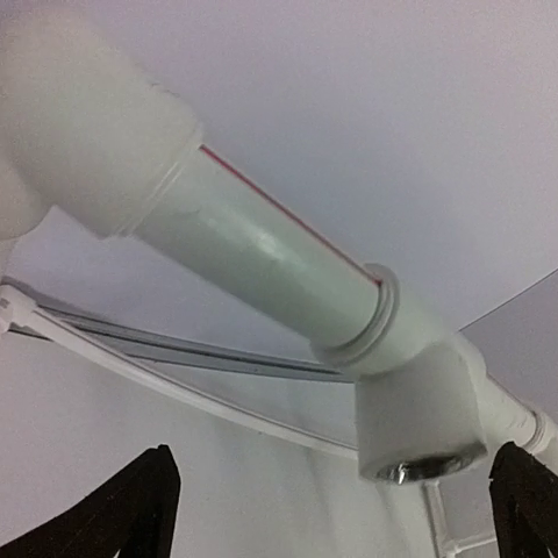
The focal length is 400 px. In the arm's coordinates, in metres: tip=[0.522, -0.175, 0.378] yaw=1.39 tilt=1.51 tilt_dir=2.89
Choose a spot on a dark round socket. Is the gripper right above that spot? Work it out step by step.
Dark round socket: at (424, 467)
Going straight down, the gripper lands at: (32, 555)
Offset right in the image: about 0.027 m
Offset up in the image: about 0.009 m
Image right, in the arm's axes = (cos(yaw), sin(yaw)) = (cos(1.39), sin(1.39)) = (0.180, 0.984)
Image up, in the arm's axes = (-sin(yaw), cos(yaw)) = (-0.984, 0.180)
Move = offset right * image right + offset up * image up = 0.027 * (0.180, 0.984) + 0.009 * (-0.984, 0.180) = (-0.004, 0.028) m
Goal = tip + move = (0.522, -0.175) + (-0.004, 0.028) = (0.518, -0.147) m
Distance to move = sqrt((-0.004)^2 + 0.028^2) = 0.028 m
Lined up (within 0.02 m)? 0.028 >= 0.02, so no
